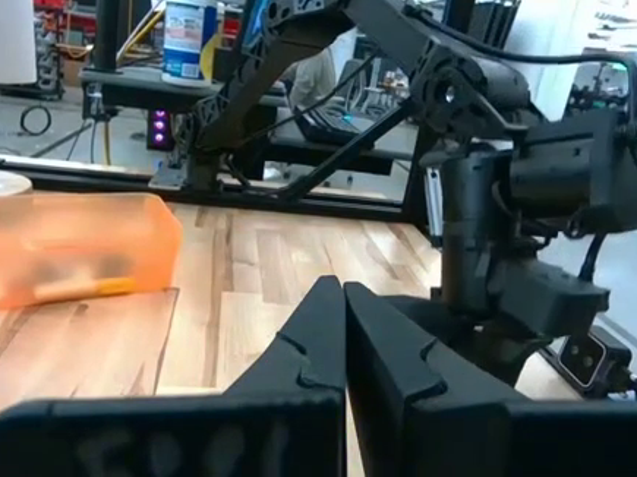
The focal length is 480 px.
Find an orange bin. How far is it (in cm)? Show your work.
Pixel: (63, 248)
Edge pixels: (71, 195), (78, 297)
Size in pixels = sqrt((78 - 71)^2 + (297 - 195)^2) = 102 px
True size ≈ 9.6 cm
Distance from the camera = focal length * true size / size in pixels = 480 * 9.6 / 102 = 45.2 cm
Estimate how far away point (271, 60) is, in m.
0.582
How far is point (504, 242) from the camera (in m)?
0.321
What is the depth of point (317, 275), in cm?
55.4
